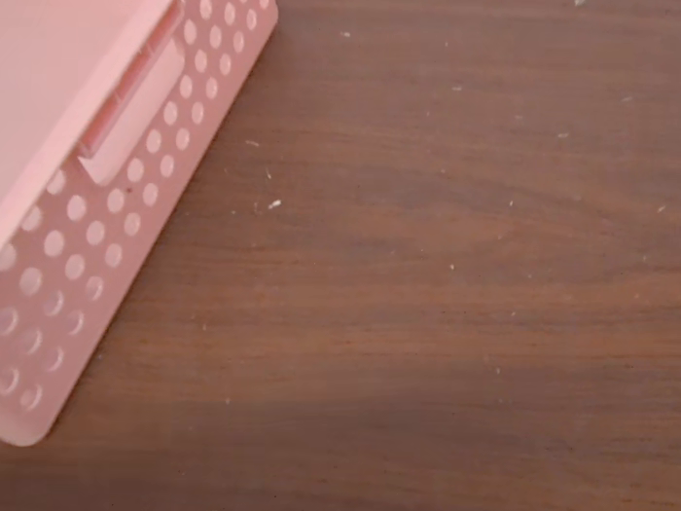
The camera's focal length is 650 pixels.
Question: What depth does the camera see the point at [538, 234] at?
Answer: Approximately 28.8 cm.

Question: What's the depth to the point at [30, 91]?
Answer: Approximately 37.1 cm.

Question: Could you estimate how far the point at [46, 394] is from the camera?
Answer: Approximately 26.3 cm.

